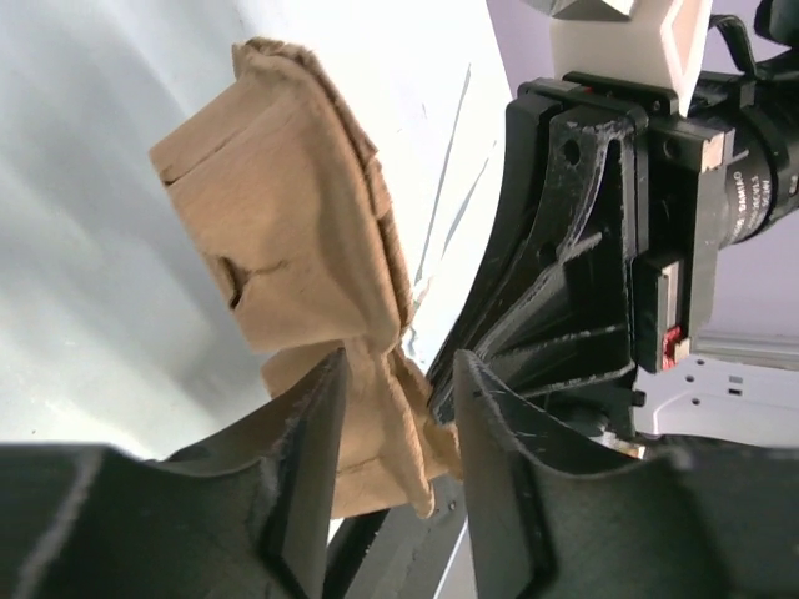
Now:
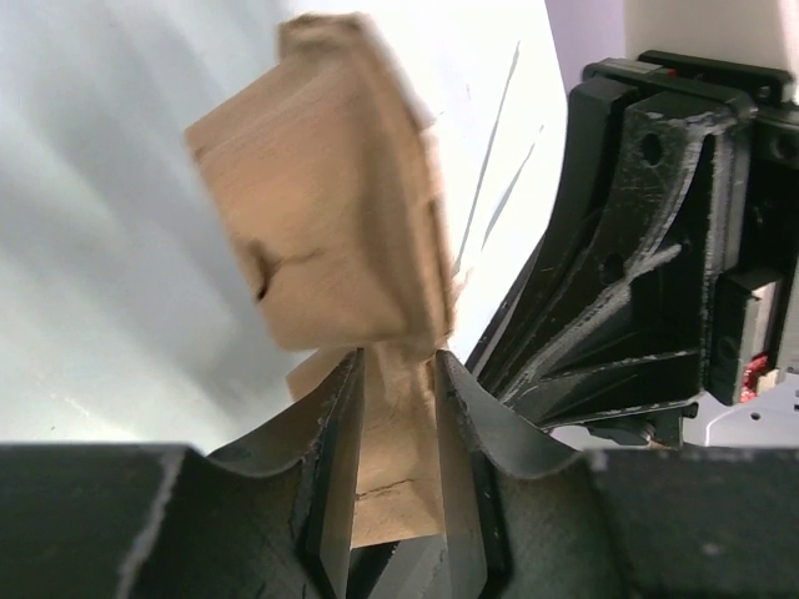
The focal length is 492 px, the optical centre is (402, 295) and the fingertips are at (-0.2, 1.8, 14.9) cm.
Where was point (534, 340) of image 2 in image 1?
[486, 321]
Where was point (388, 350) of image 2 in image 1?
[354, 343]
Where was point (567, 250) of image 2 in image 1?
[510, 241]
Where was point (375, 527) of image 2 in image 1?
[350, 500]
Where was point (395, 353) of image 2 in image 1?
[360, 346]
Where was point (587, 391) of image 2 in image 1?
[535, 367]
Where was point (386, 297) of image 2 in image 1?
[347, 299]
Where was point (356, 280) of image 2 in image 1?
[320, 285]
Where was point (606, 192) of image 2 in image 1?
[539, 190]
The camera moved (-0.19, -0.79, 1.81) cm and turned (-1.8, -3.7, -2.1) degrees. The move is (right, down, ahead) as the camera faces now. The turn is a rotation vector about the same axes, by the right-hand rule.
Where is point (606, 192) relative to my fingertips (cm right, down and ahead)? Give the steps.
In image 1: (539, 190)
Lens distortion: small
With the camera's turn undone = (539, 190) rotated by (1.8, 3.7, 2.1) degrees = (579, 177)
Shift in x = 579 − 606 = -27 px
Pixels from centre = 579 − 402 = 177 px
Depth = (focal length × move right − pixels from centre × move ahead) / shift = (492 × (-0.19) − 177 × 1.81) / (-27) = (-93.48 − 320.37) / (-27) = -413.85 / (-27) = 15.3 cm
Right of the camera = (x − centre x) × depth / focal length = (606 − 402) × 15.3 / 492 = 6.3 cm
Down from the camera = (y − centre y) × depth / focal length = (192 − 295) × 15.3 / 492 = -3.2 cm
Offset = (right, down, depth) − fingertips = (6.3, -3.2, 15.3) − (-0.2, 1.8, 14.9) = (6.5, -5.0, 0.4) cm
Is that point where the fingertips would close? no
